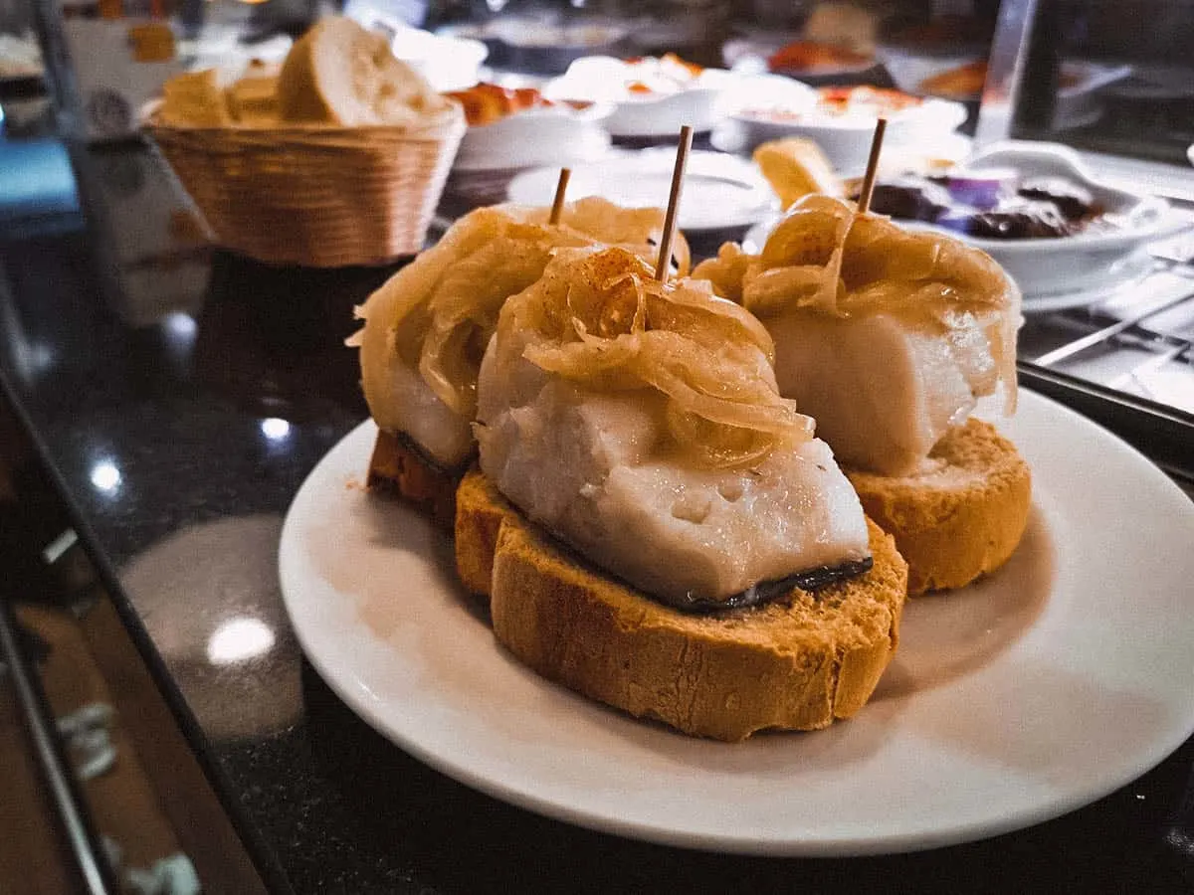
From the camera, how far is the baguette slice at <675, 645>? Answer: I'd say 27.2 cm.
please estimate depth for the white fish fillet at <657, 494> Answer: About 27.7 cm.
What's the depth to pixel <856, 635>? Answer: 27.5 cm.
